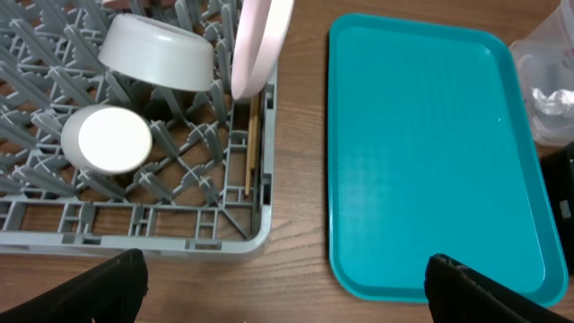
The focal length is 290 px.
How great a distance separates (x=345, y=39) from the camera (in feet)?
1.49

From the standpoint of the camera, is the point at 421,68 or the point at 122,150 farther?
the point at 421,68

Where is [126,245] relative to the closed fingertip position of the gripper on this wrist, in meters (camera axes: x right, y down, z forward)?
(-0.127, 0.032, 0.133)

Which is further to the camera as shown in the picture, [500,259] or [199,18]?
[199,18]

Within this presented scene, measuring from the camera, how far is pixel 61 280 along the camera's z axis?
30.4 centimetres

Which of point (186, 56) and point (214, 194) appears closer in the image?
point (186, 56)

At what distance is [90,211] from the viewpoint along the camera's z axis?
313mm

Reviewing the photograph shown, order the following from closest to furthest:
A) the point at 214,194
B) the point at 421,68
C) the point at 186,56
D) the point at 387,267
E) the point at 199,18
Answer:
the point at 186,56 → the point at 214,194 → the point at 387,267 → the point at 199,18 → the point at 421,68

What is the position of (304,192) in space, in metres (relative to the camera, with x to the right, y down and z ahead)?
(0.021, 0.037, 0.368)

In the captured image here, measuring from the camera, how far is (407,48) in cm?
46.4

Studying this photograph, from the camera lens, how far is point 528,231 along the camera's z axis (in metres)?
0.39

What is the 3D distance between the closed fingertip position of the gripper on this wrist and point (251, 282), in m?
0.26

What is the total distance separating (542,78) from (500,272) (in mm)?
298

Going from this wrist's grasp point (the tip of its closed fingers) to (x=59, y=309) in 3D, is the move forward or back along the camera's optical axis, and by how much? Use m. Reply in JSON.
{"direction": "back", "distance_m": 0.035}

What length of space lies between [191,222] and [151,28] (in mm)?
205

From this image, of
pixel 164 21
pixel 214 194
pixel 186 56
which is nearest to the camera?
pixel 186 56

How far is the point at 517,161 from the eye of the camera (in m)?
0.42

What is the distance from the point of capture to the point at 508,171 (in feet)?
1.35

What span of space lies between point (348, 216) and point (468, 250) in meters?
0.16

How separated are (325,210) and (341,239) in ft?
0.13

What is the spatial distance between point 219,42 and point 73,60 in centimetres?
21.5

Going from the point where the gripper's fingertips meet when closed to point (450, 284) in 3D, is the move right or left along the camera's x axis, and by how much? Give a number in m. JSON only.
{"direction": "right", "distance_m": 0.047}

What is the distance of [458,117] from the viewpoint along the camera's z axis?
43.2 cm

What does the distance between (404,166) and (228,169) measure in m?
0.23

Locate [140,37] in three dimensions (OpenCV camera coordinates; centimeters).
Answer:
(-13.3, -11.3, 26.0)

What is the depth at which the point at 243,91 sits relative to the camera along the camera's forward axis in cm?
29.6

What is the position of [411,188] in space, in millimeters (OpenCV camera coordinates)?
(163, 35, 385)
